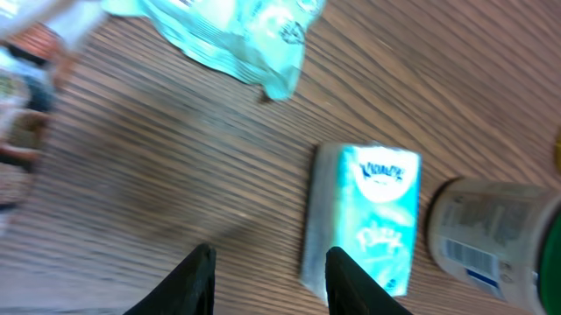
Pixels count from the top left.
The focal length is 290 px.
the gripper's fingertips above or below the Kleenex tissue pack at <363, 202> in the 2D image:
below
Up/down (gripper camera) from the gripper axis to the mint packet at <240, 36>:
up
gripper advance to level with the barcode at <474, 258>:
4.4 centimetres
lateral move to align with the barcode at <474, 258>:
right by 10.5 centimetres
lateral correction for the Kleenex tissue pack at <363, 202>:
right
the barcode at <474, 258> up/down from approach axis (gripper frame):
down by 4.2 centimetres
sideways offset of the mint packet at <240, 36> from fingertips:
left by 1.5 centimetres
